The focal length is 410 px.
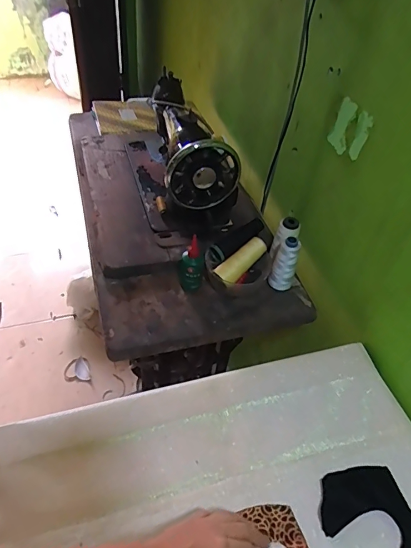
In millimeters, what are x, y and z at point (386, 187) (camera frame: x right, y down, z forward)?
(276, -132, 630)

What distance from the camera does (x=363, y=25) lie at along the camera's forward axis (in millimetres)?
616

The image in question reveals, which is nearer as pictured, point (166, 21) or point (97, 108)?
point (97, 108)

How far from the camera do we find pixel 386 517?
0.534m

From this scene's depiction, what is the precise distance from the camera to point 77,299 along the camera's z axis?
1.613 m

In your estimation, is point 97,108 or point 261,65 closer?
point 261,65

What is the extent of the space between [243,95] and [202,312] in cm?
66.7

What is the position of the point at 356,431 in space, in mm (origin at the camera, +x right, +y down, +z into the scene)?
(224, 233, 615)

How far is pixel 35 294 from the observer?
170.0 centimetres

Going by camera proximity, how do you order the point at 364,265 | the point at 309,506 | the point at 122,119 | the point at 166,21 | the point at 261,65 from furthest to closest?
the point at 166,21, the point at 122,119, the point at 261,65, the point at 364,265, the point at 309,506

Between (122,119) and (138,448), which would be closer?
(138,448)

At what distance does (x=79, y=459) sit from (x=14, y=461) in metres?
0.084

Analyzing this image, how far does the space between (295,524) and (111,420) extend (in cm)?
27.4

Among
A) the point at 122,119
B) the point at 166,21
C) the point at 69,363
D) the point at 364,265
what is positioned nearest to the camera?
the point at 364,265

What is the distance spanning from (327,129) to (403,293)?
0.329 m

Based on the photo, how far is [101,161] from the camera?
1.028 m

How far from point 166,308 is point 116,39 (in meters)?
2.394

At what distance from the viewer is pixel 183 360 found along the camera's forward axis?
1.111 meters

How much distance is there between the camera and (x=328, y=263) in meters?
0.826

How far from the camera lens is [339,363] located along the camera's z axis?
68.9cm

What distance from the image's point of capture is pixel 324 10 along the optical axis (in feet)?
2.306

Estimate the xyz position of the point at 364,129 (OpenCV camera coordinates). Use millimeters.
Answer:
(251, -227, 653)

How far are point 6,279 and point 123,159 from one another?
3.497 feet
